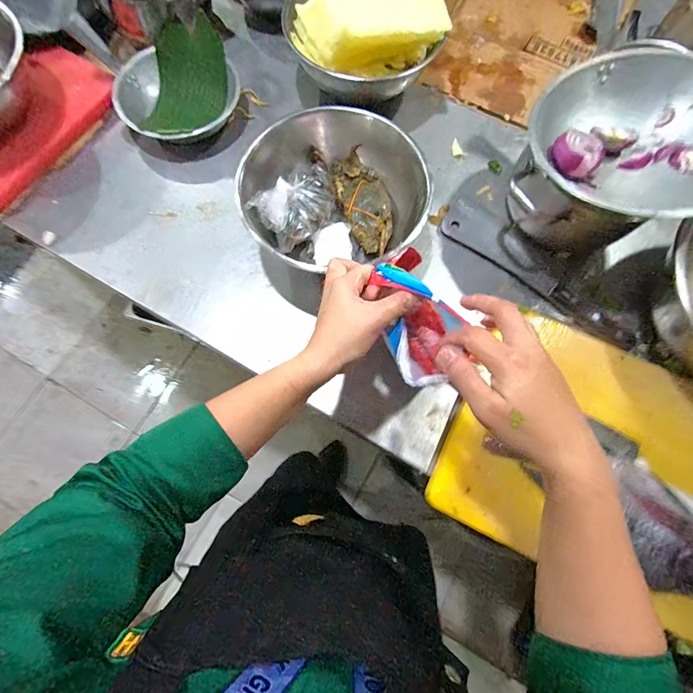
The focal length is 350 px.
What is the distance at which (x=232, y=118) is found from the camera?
2.010 ft

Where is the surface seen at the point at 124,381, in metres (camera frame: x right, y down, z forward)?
(-0.883, 0.141, 1.408)

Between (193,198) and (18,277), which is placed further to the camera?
(18,277)

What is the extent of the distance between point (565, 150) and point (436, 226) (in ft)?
0.626

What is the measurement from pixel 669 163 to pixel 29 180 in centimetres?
93.8

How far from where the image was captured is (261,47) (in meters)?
0.670

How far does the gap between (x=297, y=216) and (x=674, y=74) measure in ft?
1.687

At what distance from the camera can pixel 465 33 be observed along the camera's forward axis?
0.692 metres

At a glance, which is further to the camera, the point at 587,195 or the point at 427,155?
the point at 427,155

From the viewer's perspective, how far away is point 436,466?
0.466m

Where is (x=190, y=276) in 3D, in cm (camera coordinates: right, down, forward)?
(-23.9, -10.7, 54.4)

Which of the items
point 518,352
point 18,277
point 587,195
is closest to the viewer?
point 518,352

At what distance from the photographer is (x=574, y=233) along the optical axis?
52.7 centimetres

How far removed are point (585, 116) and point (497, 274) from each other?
0.239 meters

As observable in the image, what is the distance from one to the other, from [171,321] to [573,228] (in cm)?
60.8

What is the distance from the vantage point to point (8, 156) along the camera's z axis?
560 mm

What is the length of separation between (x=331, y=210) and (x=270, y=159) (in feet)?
0.358

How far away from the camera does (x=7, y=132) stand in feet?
1.805

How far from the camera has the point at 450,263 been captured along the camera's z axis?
56.0 centimetres

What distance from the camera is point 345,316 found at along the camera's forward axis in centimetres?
31.7

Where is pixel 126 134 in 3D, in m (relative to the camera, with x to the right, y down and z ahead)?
(-0.381, -0.366, 0.613)

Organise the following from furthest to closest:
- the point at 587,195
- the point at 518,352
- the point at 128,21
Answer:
the point at 128,21
the point at 587,195
the point at 518,352

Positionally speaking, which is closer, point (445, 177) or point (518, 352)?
point (518, 352)
